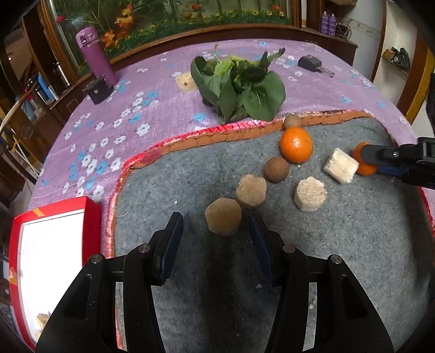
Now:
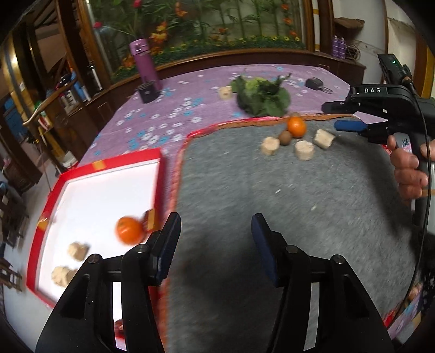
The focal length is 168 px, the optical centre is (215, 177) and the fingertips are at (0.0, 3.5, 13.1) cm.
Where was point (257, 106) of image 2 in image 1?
[230, 105]
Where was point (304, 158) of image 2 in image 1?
[310, 210]
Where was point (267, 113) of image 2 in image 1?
[246, 114]
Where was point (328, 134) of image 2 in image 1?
[348, 160]
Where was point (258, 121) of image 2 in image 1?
[231, 131]
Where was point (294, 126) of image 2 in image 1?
[293, 148]
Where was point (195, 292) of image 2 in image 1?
out of view
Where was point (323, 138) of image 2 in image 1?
[342, 168]
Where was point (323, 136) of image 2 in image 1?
[341, 165]
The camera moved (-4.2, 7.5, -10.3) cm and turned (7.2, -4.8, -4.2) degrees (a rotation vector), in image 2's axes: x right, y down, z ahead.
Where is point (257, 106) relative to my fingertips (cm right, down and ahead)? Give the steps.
Same point in image 1: (230, 105)
Lens distortion: too large to triangulate
Depth by eye: about 28.3 cm
Right of the camera: about 7.8 cm
Down from the camera: about -13.2 cm
Offset = (right, down, depth) - fingertips = (7.8, -13.2, 28.3) - (0.0, 3.5, 13.1) = (7.8, -16.7, 15.2) cm
If I closed now, would that point be between the fingertips? no
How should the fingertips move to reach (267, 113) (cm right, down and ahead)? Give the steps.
Same point in image 1: (246, 114)
Lens distortion: too large to triangulate
Depth by eye: about 29.8 cm
Right of the camera: about 10.0 cm
Down from the camera: about -12.4 cm
Offset = (right, down, depth) - fingertips = (10.0, -12.4, 29.8) - (0.0, 3.5, 13.1) = (10.0, -15.9, 16.7) cm
If I closed now, would that point be between the fingertips? no
